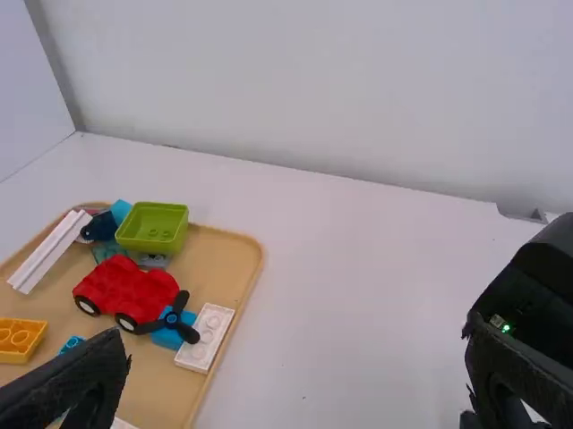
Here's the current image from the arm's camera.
What's the along-axis gap between the gripper tips and the adjoining white brick at 213,319?

19.2 centimeters.

Measured only along the gripper's pointing direction, how far away from the fingertips is the wooden tray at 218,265?

26.8 centimeters.

Relative to my gripper, is the small yellow block on the left or the right?

Left.

What's the remaining forward stroke to the small yellow block?

16.0 centimeters.

To get my fingers lined up with the wooden tray, which way and how far do I move sideways?

Left by 8.8 centimeters.

